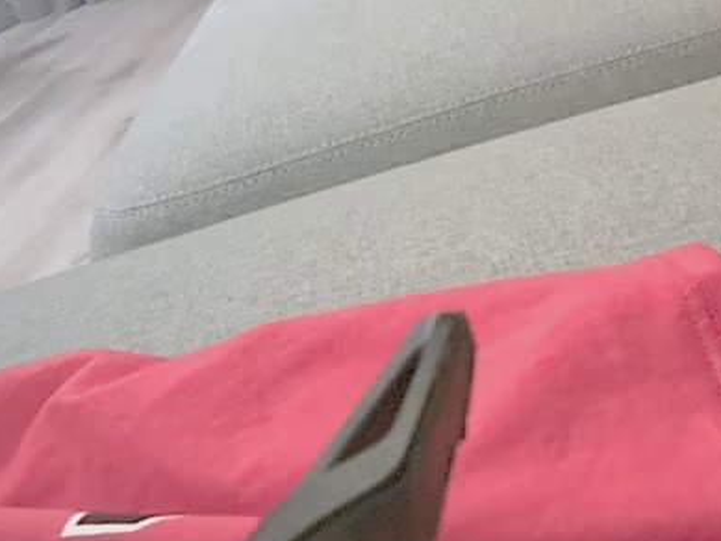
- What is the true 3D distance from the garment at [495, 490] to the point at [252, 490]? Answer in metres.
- about 0.067m
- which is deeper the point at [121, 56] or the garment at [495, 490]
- the point at [121, 56]
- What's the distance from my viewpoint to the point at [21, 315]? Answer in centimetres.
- about 43.9cm
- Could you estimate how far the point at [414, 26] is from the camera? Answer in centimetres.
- about 69.1cm
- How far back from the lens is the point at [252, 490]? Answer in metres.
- about 0.229m
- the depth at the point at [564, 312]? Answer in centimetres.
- about 22.5cm
